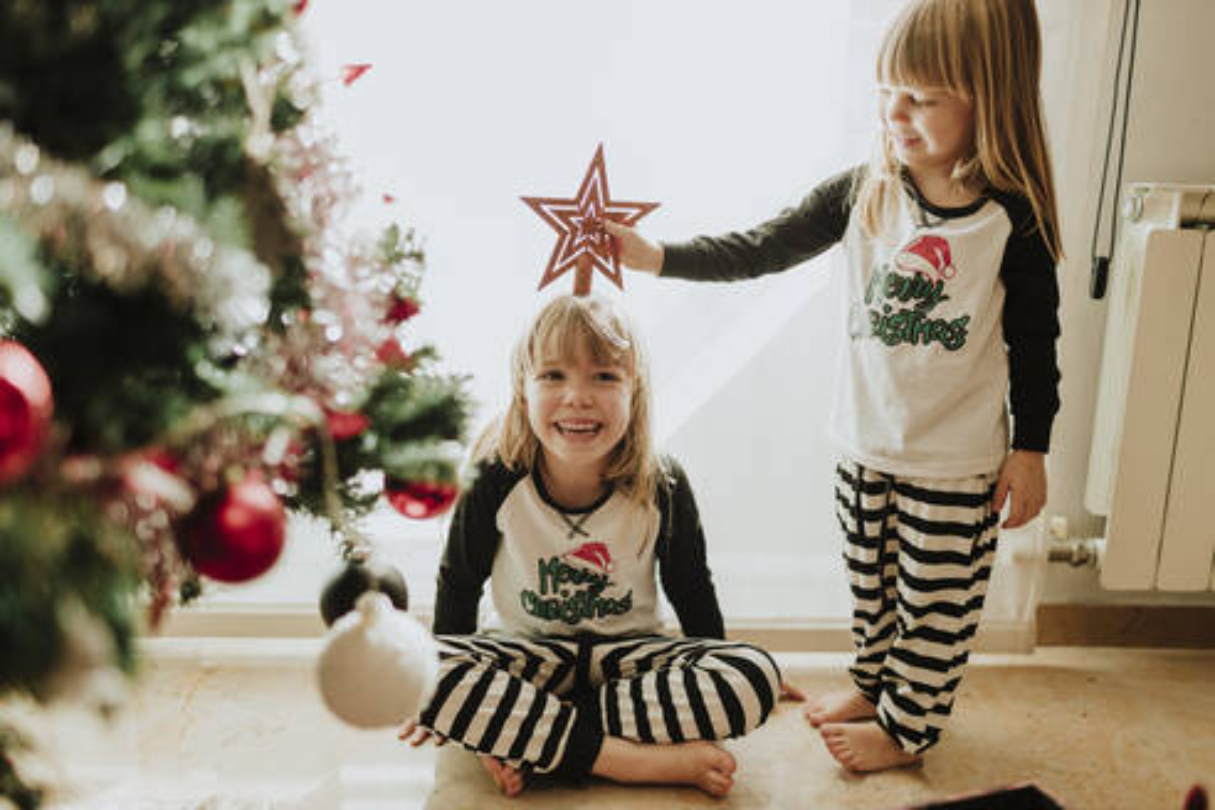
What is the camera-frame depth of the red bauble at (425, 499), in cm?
76.4
